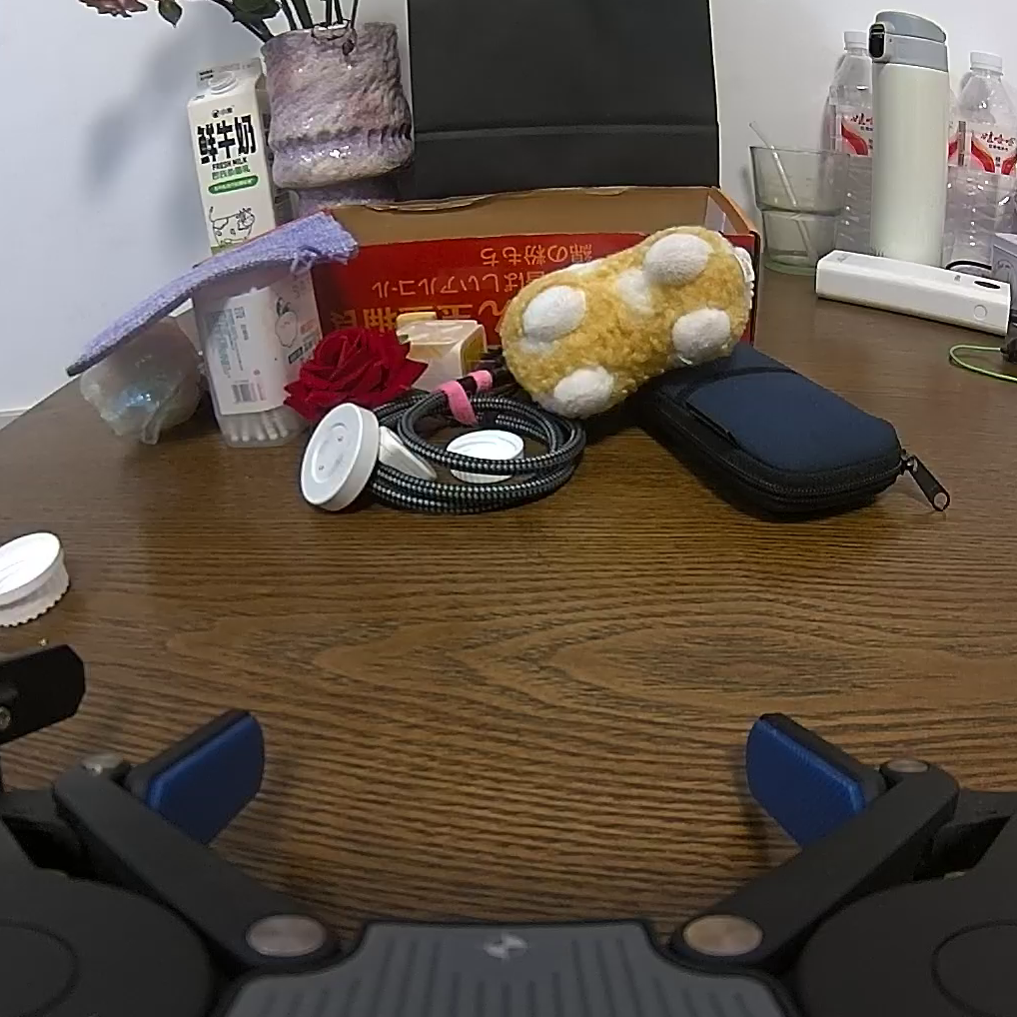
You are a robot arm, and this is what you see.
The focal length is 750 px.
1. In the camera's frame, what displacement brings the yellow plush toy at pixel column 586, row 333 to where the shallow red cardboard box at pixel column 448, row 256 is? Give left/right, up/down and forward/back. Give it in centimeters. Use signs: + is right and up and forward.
[-6.2, +7.5, +10.6]
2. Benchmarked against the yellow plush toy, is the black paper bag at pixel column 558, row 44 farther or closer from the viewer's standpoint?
farther
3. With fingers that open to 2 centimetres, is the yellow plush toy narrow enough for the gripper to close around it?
Nope.
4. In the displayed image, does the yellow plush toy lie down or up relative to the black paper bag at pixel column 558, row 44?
down
